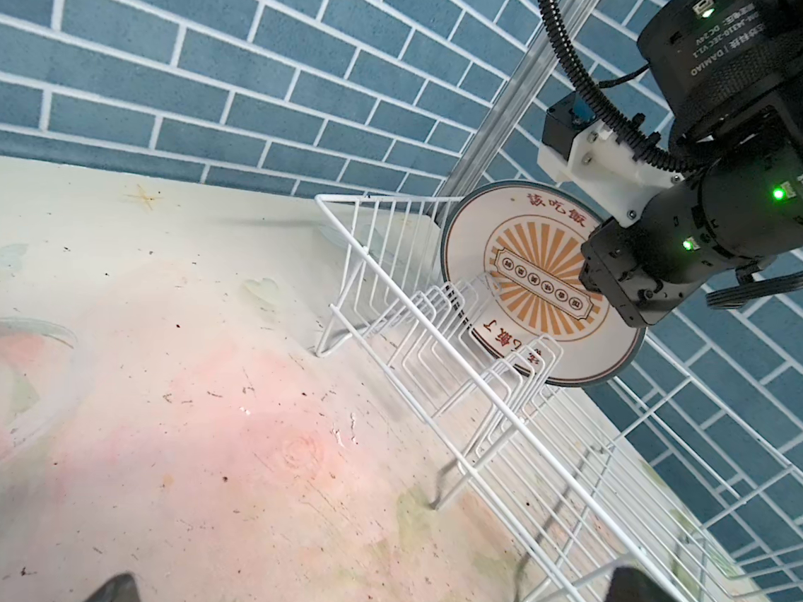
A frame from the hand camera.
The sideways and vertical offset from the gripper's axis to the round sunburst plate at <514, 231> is 0.141 meters right and 0.048 meters down.
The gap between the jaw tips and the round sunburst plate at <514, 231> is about 0.401 meters.
